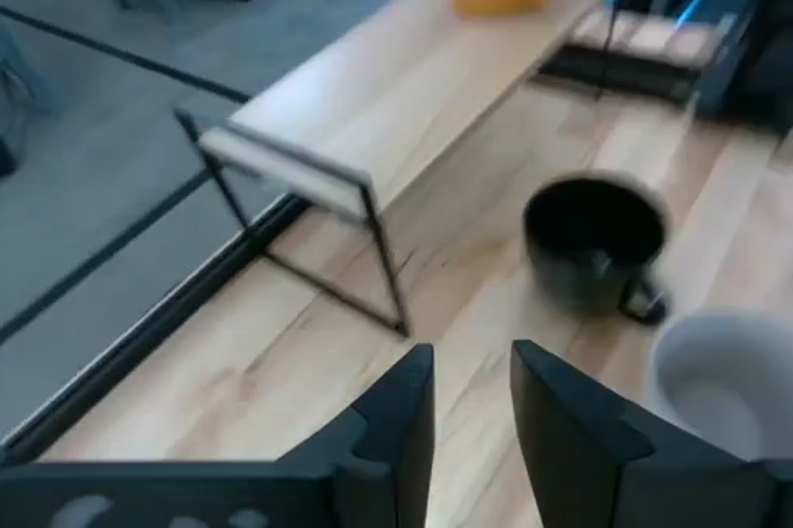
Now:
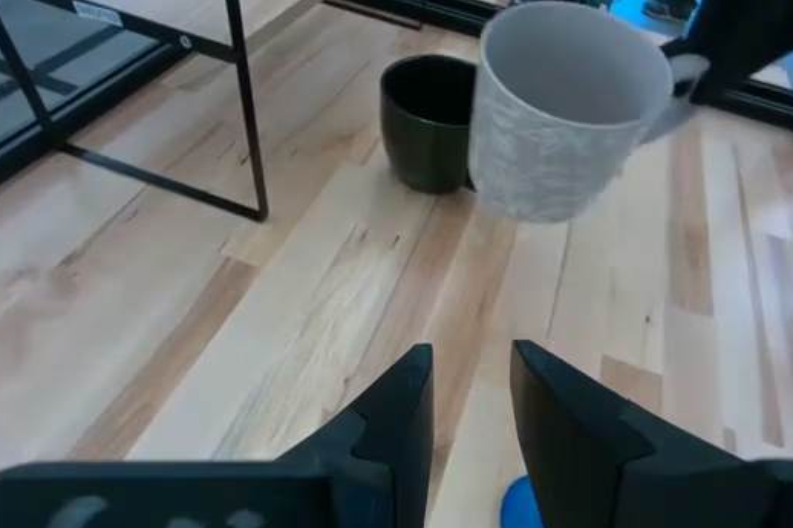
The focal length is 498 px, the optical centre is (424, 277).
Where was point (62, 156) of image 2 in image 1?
[263, 261]
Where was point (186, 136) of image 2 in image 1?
[355, 243]
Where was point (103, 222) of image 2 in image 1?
[282, 330]
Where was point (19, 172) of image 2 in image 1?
[231, 278]
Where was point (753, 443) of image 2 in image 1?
out of view
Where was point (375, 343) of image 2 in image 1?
[491, 491]
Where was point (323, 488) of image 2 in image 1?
on the gripper
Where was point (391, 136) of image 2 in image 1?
[533, 263]
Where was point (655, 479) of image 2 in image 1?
on the gripper
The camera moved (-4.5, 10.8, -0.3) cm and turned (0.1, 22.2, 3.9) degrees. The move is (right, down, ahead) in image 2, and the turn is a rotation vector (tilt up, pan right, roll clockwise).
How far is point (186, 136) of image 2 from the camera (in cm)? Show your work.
Same point in image 1: (355, 243)
Lens distortion: small
With the camera's turn undone = (355, 243) rotated by (-0.1, -22.2, -3.9) degrees = (133, 252)
Shift in y = 252 - 136 = 116 px
Pixels from centre = 252 - 277 = -25 px
Depth = (focal length · move down - pixels from centre · move ahead) / shift = (498 · 10.8 - (-25) · (-0.3)) / 116 = (5378.4 - 7.5) / 116 = 5370.9 / 116 = 46.3 cm
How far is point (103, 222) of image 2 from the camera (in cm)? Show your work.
Same point in image 1: (282, 330)
Lens distortion: small
With the camera's turn undone = (282, 330) rotated by (-0.1, -22.2, -3.9) degrees = (39, 362)
Shift in y = 362 - 222 = 140 px
Pixels from centre = 362 - 277 = 85 px
Depth = (focal length · move down - pixels from centre · move ahead) / shift = (498 · 10.8 - 85 · (-0.3)) / 140 = (5378.4 - (-25.5)) / 140 = 5403.9 / 140 = 38.6 cm
